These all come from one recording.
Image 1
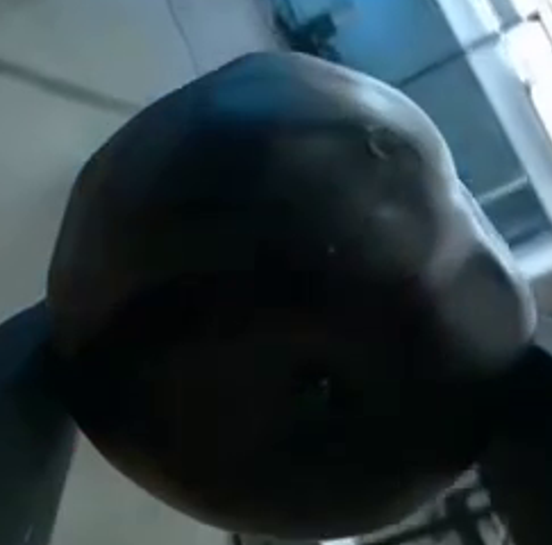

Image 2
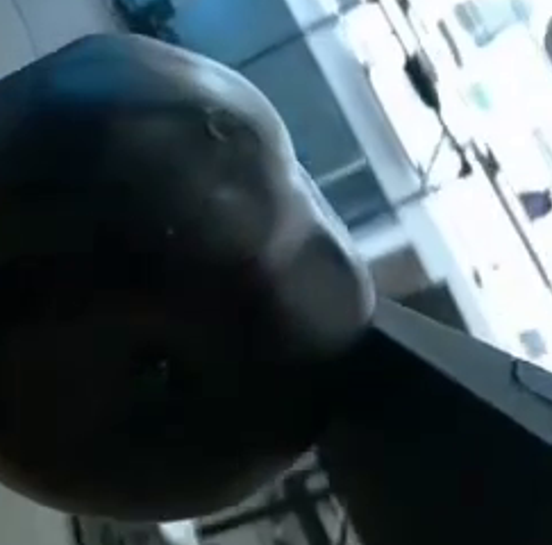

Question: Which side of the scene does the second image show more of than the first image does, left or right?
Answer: right

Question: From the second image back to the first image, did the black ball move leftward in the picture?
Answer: no

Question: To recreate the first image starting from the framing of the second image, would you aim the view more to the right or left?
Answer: left

